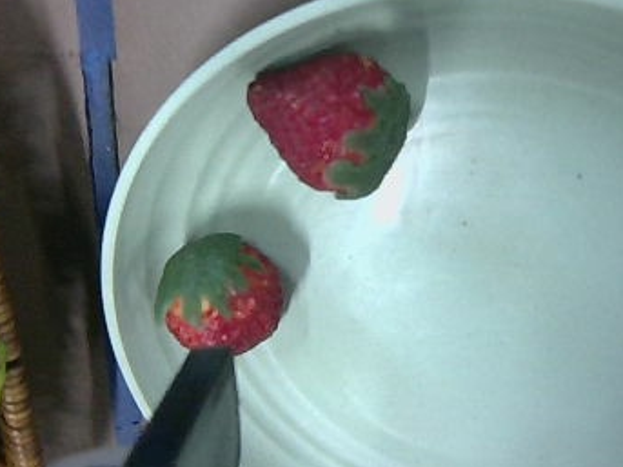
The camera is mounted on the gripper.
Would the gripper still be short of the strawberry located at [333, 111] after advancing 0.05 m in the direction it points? No
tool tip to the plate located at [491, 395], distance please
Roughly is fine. ~8 cm
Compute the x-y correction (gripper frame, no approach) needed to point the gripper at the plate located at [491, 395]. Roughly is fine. 1 cm to the right, 4 cm down
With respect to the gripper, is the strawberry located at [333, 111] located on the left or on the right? Left
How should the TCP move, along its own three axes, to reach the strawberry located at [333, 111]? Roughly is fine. 3 cm to the left, 4 cm up, 3 cm forward
